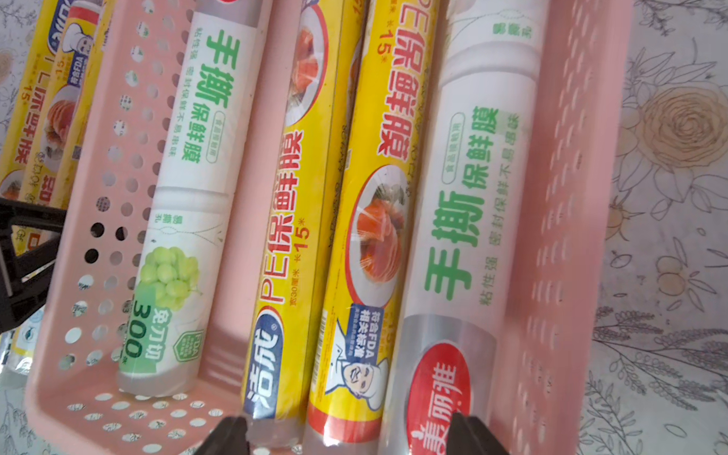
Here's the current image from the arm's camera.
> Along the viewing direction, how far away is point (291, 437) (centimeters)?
About 18.7 centimeters
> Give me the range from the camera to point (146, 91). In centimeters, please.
About 22.2 centimeters
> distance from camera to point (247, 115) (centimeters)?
About 23.7 centimeters
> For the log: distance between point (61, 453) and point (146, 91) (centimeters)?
About 28.3 centimeters
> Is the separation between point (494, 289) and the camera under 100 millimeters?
No
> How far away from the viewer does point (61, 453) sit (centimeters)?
About 27.6 centimeters
